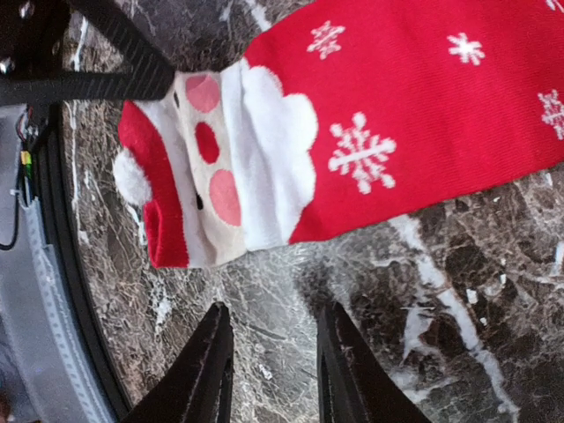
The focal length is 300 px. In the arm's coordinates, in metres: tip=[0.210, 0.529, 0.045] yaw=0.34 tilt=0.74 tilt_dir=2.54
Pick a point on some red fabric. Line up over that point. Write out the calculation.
Red fabric: at (139, 137)
Where the gripper would land: (316, 292)
Error right in the image ≈ -0.057 m
Error up in the image ≈ 0.057 m
Image right, in the arm's axes = (cos(yaw), sin(yaw)) = (cos(0.34), sin(0.34)) = (0.943, 0.333)
Image up, in the arm's axes = (-sin(yaw), cos(yaw)) = (-0.333, 0.943)
Move = error right × image right + error up × image up = -0.057 × (0.943, 0.333) + 0.057 × (-0.333, 0.943) = (-0.073, 0.035) m
New position = tip + move = (0.210, 0.529) + (-0.073, 0.035) = (0.137, 0.564) m
Length of the move = √((-0.073)² + 0.035²) = 0.081 m
Lined up before moving (within 0.02 m)? 0.081 ≥ 0.02, so no
